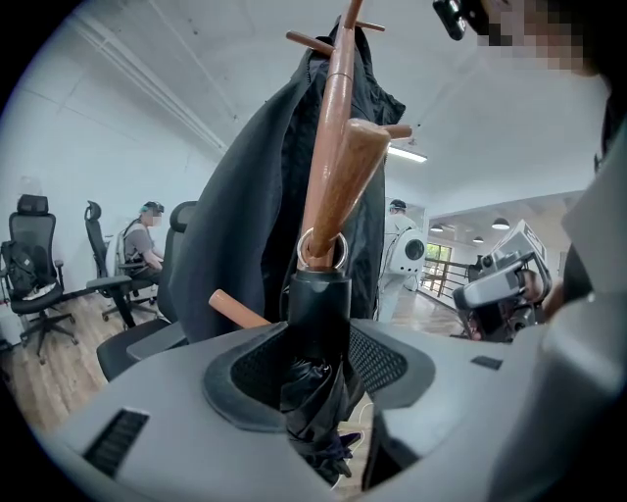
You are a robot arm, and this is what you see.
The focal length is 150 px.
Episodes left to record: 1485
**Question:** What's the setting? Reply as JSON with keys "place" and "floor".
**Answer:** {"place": "indoor office or workspace", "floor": "wood-look"}

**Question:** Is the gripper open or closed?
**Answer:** Closed around an object

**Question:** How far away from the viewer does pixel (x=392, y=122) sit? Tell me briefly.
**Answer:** 204 mm or so.

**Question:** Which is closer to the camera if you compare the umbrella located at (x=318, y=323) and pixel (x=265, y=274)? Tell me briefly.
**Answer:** Going with the umbrella located at (x=318, y=323).

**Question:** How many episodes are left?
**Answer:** 1485 episodes

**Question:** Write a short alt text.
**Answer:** A wooden-handled umbrella in front of a wooden coat stand with a dark coat on it.

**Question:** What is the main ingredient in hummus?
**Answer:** Chickpeas

